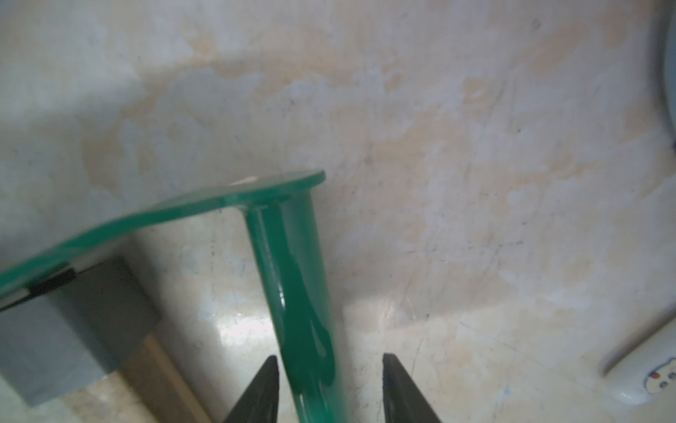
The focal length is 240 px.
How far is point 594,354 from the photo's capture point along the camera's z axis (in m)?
0.113

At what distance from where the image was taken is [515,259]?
0.326ft

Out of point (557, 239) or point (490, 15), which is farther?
point (557, 239)

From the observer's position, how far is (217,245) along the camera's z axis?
96 mm

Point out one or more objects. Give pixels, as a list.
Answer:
- shaft [292, 274]

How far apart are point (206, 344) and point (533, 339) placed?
151mm

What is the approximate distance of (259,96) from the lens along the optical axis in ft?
0.268

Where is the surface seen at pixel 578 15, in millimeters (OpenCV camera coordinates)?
(78, -63, 76)

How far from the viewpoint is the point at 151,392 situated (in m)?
0.096

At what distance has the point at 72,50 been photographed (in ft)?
0.254

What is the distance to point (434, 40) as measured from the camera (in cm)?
7.8

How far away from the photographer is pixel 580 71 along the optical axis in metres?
0.081

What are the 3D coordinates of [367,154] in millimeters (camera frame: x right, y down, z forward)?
(12, -24, 87)

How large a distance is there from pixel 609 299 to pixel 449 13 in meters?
0.130

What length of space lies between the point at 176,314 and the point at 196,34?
0.331 feet

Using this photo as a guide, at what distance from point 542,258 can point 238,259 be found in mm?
127
